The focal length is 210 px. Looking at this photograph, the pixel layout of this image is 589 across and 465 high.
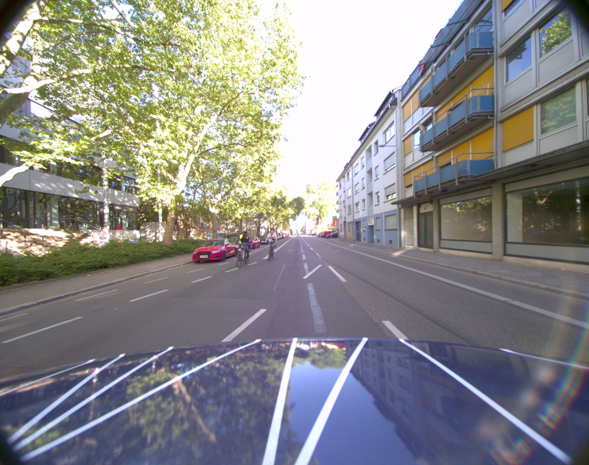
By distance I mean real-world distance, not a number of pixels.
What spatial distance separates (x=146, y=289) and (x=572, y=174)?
47.0ft

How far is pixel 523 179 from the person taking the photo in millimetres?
7880

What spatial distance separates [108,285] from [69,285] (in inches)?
54.0

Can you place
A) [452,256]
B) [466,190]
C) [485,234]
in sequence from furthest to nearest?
[485,234] > [452,256] > [466,190]

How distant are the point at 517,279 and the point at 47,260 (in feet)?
56.5

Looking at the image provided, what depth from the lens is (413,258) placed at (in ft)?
40.1

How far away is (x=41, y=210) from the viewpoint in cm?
1850

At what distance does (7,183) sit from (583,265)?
18.3 meters

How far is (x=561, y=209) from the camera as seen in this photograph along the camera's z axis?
498 inches

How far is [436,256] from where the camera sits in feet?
40.0

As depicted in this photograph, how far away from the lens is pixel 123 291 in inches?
273

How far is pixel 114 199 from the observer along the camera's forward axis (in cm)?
2424

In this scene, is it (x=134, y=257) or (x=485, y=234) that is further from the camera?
(x=485, y=234)

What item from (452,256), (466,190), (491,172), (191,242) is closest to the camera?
(491,172)

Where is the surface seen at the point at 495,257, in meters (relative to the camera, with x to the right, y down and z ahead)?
(8.84, 1.00, 9.17)

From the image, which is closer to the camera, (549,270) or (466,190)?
(549,270)

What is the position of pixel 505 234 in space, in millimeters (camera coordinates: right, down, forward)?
(8904, 4, 8775)

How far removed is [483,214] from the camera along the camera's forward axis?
12.7 m

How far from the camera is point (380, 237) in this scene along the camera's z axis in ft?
72.1

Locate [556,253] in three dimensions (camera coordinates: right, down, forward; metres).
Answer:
(8.91, 0.63, 7.06)

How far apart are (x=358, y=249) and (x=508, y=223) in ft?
39.3

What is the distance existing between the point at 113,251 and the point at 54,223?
589 inches

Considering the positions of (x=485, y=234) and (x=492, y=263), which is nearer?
(x=492, y=263)
